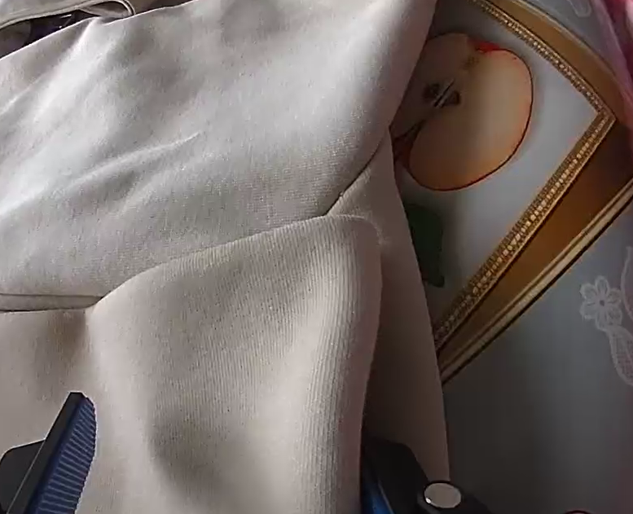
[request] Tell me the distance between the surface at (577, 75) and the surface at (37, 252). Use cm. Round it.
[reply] Roughly 20 centimeters.
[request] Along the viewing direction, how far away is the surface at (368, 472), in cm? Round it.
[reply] It's about 9 centimeters away.
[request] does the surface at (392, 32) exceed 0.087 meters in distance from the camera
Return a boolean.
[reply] True
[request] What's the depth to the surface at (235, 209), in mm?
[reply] 137 millimeters from the camera.
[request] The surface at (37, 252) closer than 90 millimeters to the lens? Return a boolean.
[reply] False
